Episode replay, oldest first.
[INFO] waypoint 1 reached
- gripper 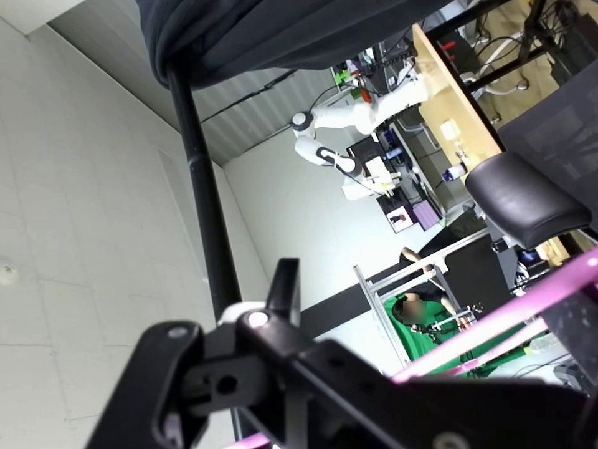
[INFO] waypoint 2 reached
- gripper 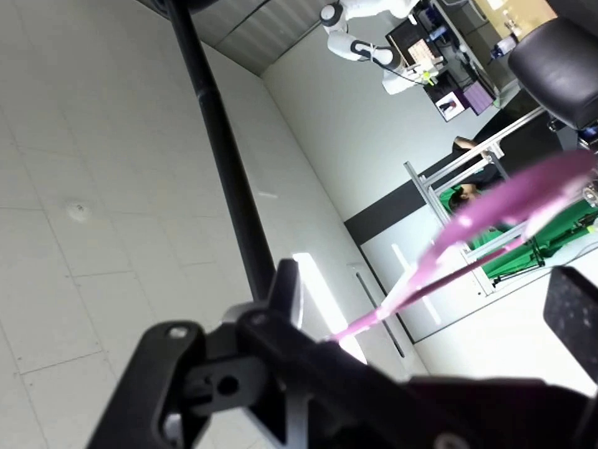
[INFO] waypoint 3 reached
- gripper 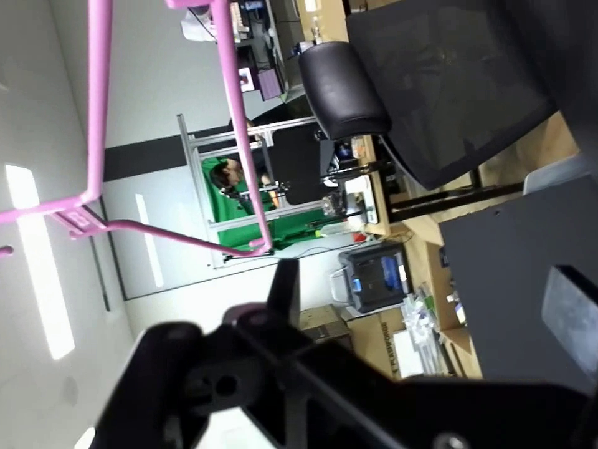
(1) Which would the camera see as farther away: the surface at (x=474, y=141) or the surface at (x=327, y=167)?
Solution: The surface at (x=327, y=167)
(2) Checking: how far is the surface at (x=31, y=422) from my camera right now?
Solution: 2.92 m
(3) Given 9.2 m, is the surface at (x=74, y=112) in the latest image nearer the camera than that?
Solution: Yes
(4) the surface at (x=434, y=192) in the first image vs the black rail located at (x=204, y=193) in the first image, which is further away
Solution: The surface at (x=434, y=192) in the first image
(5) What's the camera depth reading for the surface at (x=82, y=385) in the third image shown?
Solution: 3.56 m
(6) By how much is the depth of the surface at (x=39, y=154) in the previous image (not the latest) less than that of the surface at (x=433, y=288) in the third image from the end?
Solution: 1.48 m
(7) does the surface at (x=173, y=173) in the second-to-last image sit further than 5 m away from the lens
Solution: No
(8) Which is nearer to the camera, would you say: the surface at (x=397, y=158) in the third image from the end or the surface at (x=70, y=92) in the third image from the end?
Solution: The surface at (x=70, y=92) in the third image from the end
